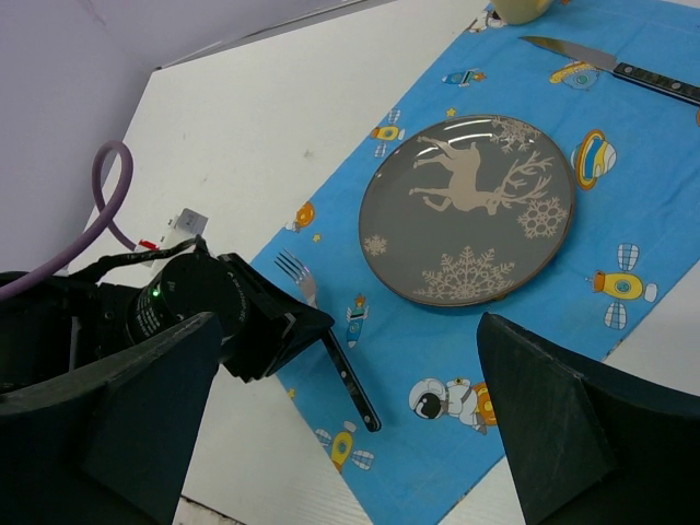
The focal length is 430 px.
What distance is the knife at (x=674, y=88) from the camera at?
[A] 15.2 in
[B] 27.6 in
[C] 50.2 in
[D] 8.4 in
[A]
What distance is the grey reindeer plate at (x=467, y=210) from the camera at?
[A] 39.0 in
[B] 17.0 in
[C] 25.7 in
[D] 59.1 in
[B]
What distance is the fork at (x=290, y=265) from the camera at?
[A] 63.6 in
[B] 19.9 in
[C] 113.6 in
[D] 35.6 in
[B]
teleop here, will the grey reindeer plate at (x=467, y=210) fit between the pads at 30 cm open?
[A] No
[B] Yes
[B]
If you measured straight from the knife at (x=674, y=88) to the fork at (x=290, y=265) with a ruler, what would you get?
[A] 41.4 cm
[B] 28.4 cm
[A]
